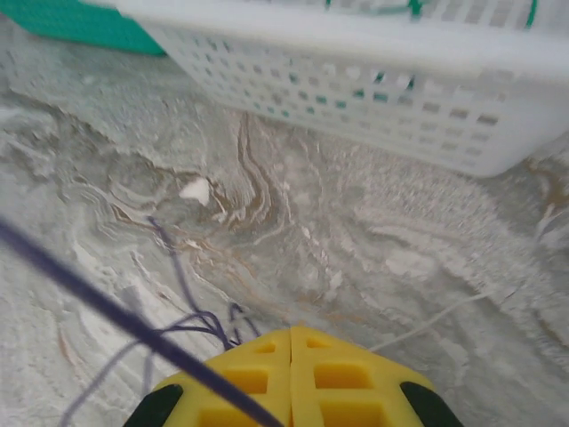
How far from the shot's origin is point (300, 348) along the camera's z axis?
78mm

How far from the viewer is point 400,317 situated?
160 millimetres

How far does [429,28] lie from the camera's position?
0.096 metres

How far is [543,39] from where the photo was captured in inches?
3.40

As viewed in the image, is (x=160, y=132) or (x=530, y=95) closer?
(x=530, y=95)

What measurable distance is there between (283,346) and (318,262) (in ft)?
0.337

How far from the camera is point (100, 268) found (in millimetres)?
205

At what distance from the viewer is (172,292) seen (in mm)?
188

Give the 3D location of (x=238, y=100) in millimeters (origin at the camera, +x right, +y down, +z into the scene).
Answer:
(-30, -72, 220)

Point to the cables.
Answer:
[107,305]

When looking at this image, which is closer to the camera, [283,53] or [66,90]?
[283,53]

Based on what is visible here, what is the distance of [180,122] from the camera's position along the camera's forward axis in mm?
253

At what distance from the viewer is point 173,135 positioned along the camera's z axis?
0.248 metres

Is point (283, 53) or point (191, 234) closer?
point (283, 53)

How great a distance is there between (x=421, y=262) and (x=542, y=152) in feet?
0.308

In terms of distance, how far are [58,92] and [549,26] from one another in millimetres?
376

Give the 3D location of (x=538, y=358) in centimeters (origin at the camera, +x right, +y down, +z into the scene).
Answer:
(10.4, 5.9, 14.2)

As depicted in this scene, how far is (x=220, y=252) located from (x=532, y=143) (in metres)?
0.156
